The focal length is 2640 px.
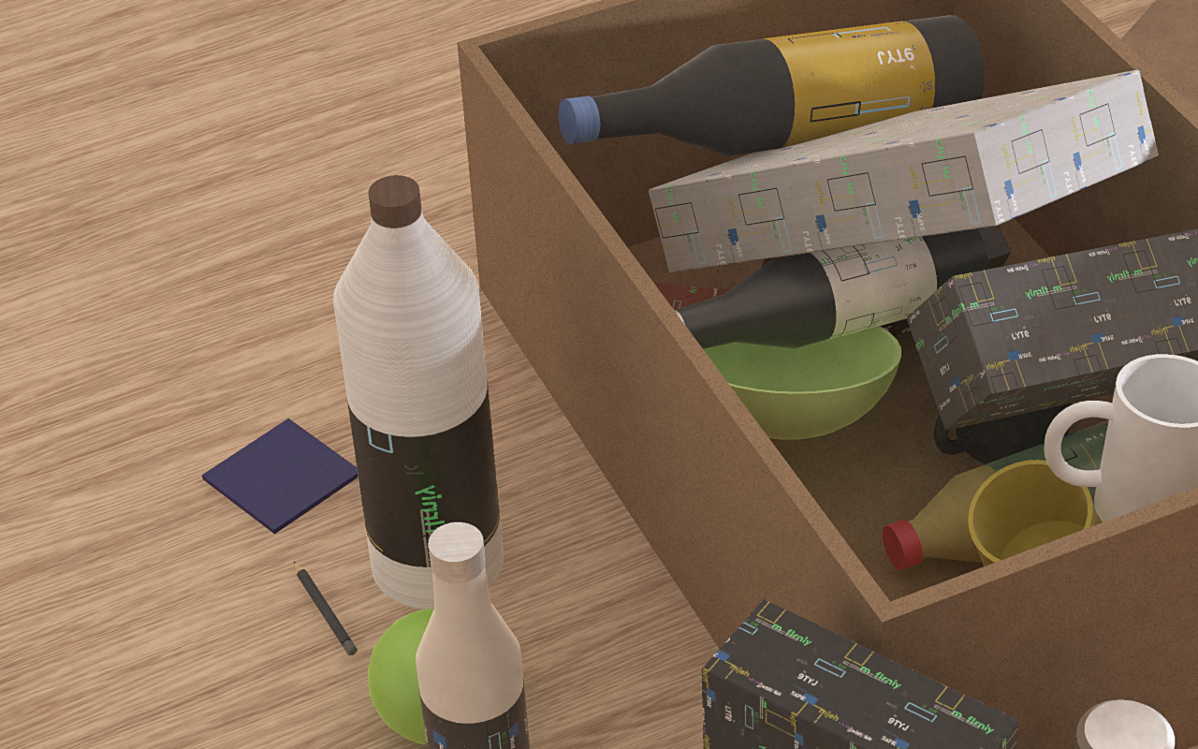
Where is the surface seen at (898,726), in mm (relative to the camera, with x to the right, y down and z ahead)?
(153, 179, 1348)

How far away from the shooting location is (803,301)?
1.702m

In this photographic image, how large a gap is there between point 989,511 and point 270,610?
47.0 centimetres

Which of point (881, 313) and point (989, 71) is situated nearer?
point (881, 313)

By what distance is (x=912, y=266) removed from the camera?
1728mm

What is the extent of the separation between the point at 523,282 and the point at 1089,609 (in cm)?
53.1

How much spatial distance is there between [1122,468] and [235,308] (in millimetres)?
706

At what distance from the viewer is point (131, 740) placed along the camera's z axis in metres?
1.646

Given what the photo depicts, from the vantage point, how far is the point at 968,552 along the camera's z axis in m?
1.694

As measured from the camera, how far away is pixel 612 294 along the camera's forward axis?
165.9cm

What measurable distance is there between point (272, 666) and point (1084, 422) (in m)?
0.579

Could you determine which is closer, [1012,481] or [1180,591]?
[1180,591]

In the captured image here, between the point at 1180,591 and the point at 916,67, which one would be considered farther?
the point at 916,67

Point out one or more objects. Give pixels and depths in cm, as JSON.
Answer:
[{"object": "tile", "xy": [281, 476], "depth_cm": 181.0}]

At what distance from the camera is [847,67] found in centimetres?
179.6

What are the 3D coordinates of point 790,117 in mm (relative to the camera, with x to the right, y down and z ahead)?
(129, -174, 1784)

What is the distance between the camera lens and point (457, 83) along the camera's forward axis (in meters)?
2.149

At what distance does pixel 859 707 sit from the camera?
135.9 centimetres
